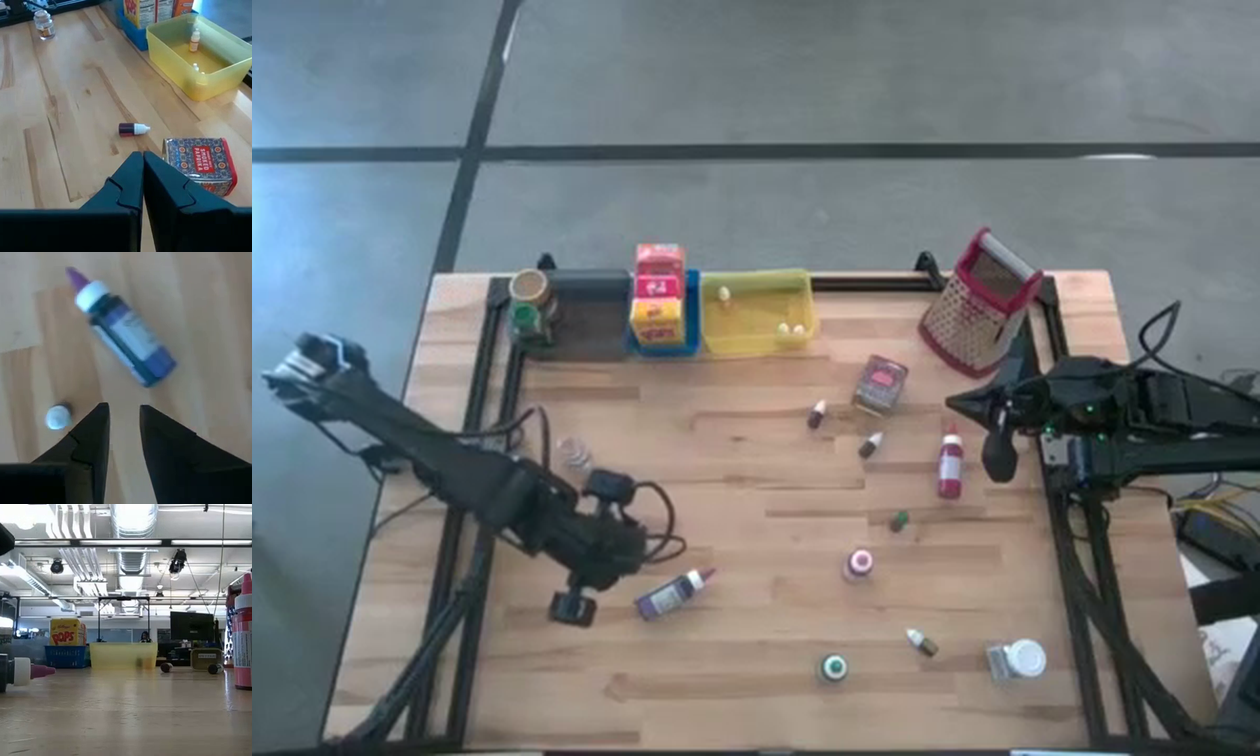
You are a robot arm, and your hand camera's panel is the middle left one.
<question>How wide is the violet bottle at (123,329) from the gripper's point of view?</question>
<answer>35mm.</answer>
<question>How long is it, the violet bottle at (123,329)?</question>
<answer>127mm.</answer>
<question>What's the camera's distance to the violet bottle at (123,329)?</question>
<answer>190mm.</answer>
